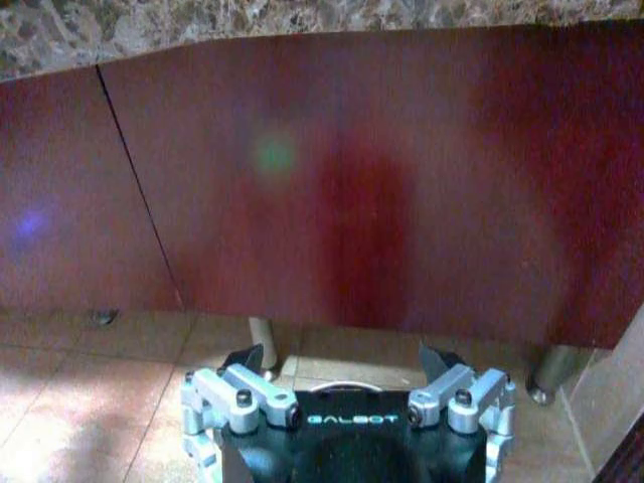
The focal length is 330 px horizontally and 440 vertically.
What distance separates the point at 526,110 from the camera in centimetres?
37.0

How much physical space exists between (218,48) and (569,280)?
0.530 meters

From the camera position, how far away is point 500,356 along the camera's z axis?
2.369ft

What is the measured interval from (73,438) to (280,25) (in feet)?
2.484

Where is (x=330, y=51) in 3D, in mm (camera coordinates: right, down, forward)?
(8, -166, 369)

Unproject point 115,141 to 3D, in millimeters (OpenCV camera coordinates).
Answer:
(-298, -114, 467)

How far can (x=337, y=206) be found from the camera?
46.6 centimetres

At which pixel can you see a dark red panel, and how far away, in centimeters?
(332, 171), 44.2 centimeters

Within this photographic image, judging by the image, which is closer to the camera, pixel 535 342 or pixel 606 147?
pixel 606 147

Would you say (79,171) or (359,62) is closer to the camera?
(359,62)

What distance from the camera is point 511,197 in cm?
42.2

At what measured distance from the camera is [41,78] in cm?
43.9

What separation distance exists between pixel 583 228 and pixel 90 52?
59.3 cm

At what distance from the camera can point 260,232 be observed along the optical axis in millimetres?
508

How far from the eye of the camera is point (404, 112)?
1.282 feet

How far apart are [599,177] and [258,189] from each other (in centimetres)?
43.6

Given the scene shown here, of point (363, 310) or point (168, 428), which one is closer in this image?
point (363, 310)

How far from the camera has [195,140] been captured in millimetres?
447
